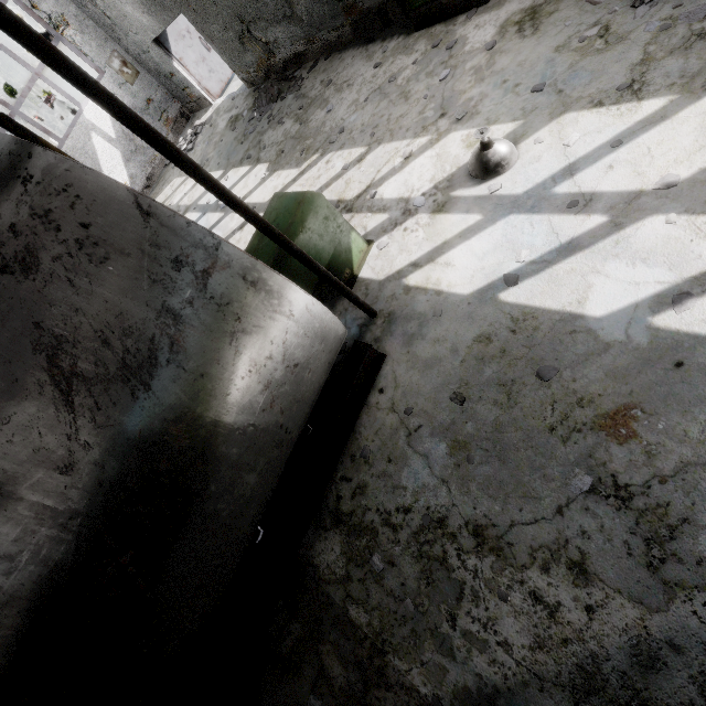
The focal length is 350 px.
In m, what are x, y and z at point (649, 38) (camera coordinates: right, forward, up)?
(3.22, 3.84, 3.42)

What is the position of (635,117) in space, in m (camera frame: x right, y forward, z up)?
(2.90, 3.62, 2.42)

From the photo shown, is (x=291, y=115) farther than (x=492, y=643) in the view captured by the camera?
Yes

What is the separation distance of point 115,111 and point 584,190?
4.19 meters

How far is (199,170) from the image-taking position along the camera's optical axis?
8.95 ft

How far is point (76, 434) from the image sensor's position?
2125 millimetres

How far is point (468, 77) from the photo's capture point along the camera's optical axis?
528cm

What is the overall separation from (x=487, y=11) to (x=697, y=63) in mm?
3530

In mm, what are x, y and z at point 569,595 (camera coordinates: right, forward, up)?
(1637, 2666, -1829)

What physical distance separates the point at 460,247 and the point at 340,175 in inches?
125

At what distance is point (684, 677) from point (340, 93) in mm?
9391

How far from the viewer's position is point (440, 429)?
3680mm

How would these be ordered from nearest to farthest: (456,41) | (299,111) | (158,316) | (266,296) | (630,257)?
(158,316) → (266,296) → (630,257) → (456,41) → (299,111)

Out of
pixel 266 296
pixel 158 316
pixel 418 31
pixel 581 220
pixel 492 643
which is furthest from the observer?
pixel 418 31

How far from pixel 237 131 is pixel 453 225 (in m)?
8.62

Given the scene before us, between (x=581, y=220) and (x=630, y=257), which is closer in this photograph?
(x=630, y=257)

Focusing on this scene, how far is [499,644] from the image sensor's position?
281 centimetres

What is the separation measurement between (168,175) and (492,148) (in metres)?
12.4

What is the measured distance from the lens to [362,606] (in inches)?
139

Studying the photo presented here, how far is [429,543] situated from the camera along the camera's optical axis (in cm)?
336

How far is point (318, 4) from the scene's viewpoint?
737cm

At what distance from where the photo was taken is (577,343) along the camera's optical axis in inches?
127

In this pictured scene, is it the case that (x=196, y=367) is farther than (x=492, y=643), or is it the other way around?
(x=492, y=643)
